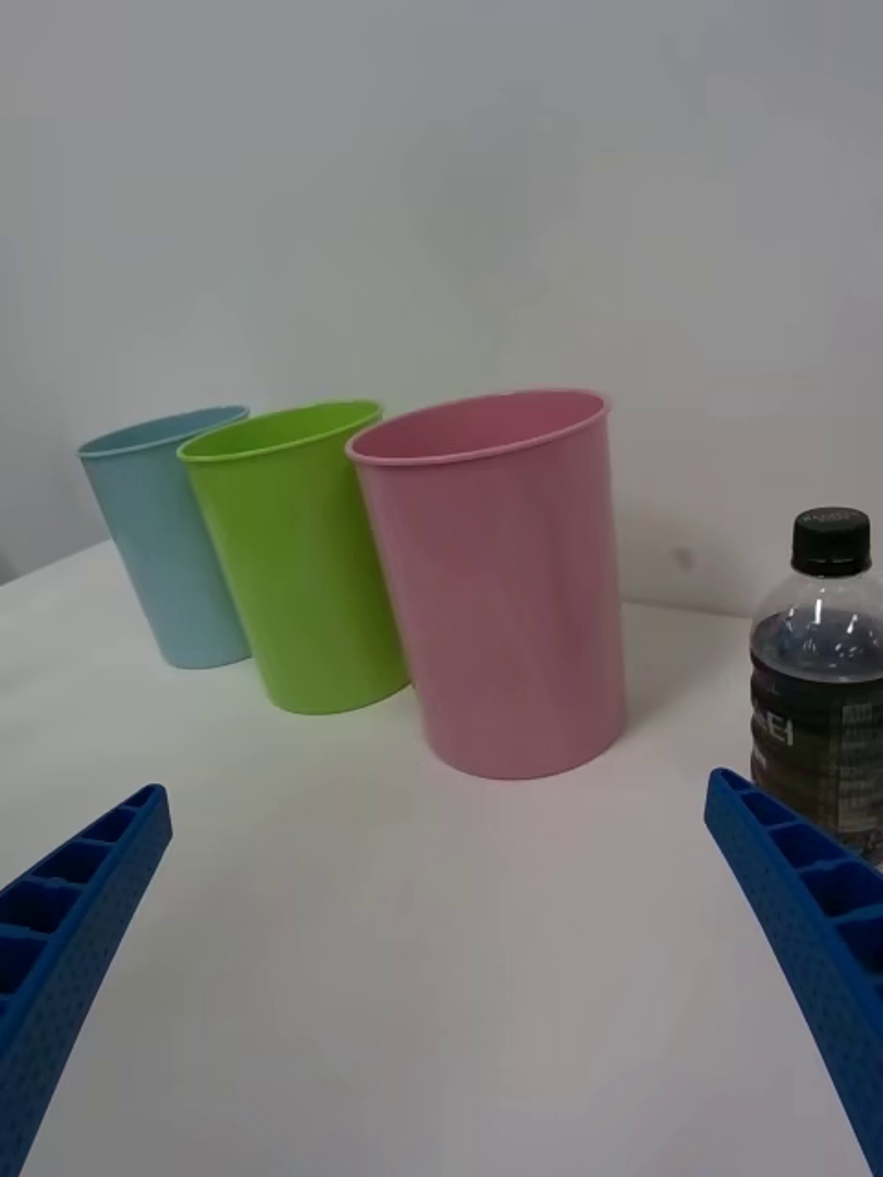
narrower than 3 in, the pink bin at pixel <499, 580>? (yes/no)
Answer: no
